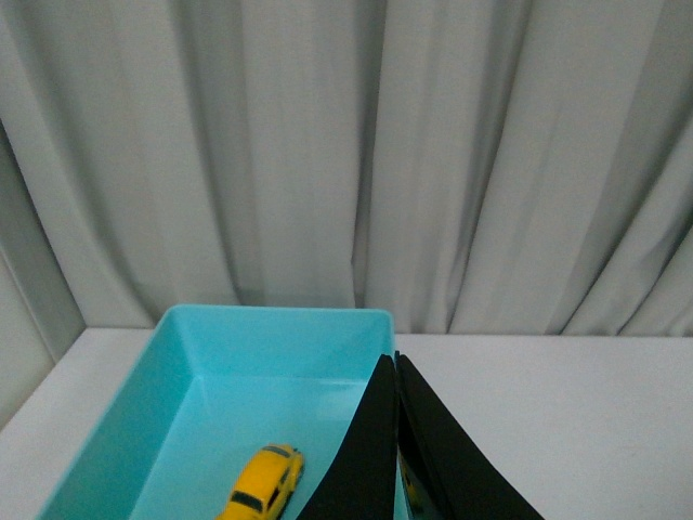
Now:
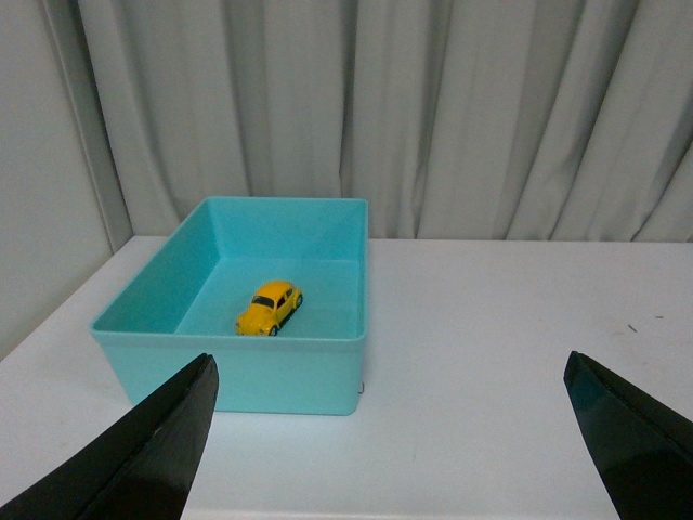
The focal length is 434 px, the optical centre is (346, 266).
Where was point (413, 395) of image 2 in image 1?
hidden
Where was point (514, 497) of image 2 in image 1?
out of view
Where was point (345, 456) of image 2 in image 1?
out of view
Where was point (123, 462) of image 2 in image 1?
on the gripper
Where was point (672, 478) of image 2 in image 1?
on the gripper
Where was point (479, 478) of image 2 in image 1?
out of view
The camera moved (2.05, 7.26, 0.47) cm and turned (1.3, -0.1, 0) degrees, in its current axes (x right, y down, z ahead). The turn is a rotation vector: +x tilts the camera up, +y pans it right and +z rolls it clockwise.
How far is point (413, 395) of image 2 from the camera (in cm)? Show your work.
Same point in image 1: hidden, so can't triangulate
Depth: about 42.8 cm
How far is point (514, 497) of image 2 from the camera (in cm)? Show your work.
Same point in image 1: out of view, so can't triangulate
Depth: about 34.0 cm
